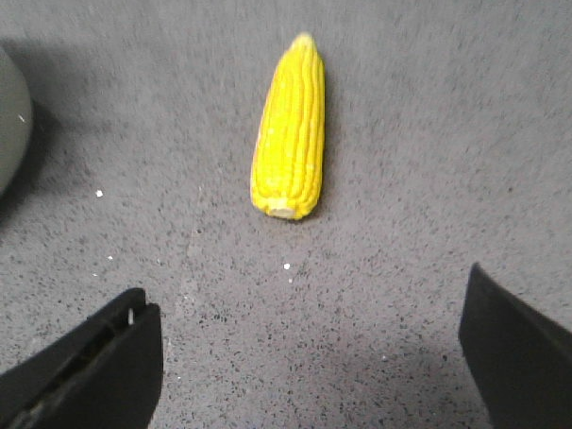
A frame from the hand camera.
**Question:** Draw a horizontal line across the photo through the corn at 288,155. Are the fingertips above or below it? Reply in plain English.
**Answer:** The fingertips appear below the corn at 288,155 in the photo.

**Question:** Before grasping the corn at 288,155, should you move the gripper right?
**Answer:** No.

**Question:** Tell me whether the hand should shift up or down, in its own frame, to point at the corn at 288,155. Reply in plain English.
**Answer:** To aim directly at the corn at 288,155, the end effector must shift, in its own frame, down.

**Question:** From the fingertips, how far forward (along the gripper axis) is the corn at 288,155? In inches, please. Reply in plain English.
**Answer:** The approach-axis offset between the TCP and the corn at 288,155 is 8.5 in.

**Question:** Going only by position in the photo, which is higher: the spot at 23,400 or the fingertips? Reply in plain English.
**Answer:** In the photo, the fingertips appear higher than the spot at 23,400.

